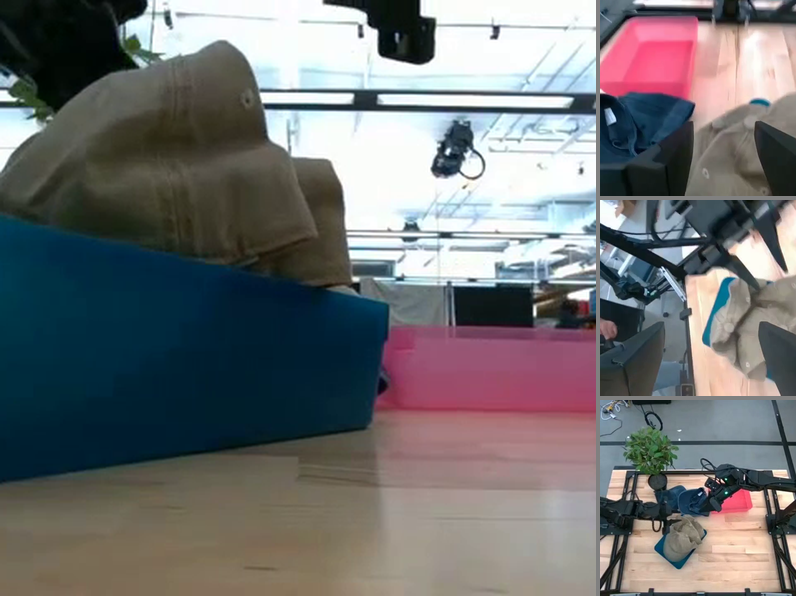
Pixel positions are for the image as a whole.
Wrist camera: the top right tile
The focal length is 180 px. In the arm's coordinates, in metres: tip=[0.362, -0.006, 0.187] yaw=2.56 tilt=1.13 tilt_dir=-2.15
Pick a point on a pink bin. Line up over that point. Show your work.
Pink bin: pixel (647, 60)
Spot straight below the gripper: (722, 174)
Offset right in the picture ≈ -0.177 m
Offset up in the picture ≈ 0.341 m
Picture right, in the arm's axes = (cos(yaw), sin(yaw)) = (cos(2.56), sin(2.56)) = (-0.836, 0.549)
Picture up, in the arm's axes = (-sin(yaw), cos(yaw)) = (-0.549, -0.836)
Move = offset right × picture right + offset up × picture up = -0.177 × (-0.836, 0.549) + 0.341 × (-0.549, -0.836) = (-0.039, -0.382) m
Goal = tip + move = (0.362, -0.006) + (-0.039, -0.382) = (0.323, -0.388) m
Distance to move = √((-0.039)² + (-0.382)²) = 0.384 m
Already lined up (within 0.02 m)? 0.384 ≥ 0.02, so no
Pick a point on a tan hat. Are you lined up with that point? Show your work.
Tan hat: pixel (795, 120)
Spot straight below the gripper: (722, 174)
Offset right in the picture ≈ 0.075 m
Offset up in the picture ≈ 0.047 m
Picture right, in the arm's axes = (cos(yaw), sin(yaw)) = (cos(2.56), sin(2.56)) = (-0.836, 0.549)
Picture up, in the arm's axes = (-sin(yaw), cos(yaw)) = (-0.549, -0.836)
Move = offset right × picture right + offset up × picture up = 0.075 × (-0.836, 0.549) + 0.047 × (-0.549, -0.836) = (-0.089, 0.002) m
Goal = tip + move = (0.362, -0.006) + (-0.089, 0.002) = (0.273, -0.004) m
Distance to move = √((-0.089)² + 0.002²) = 0.089 m
Lined up (within 0.02 m)? 0.089 ≥ 0.02, so no
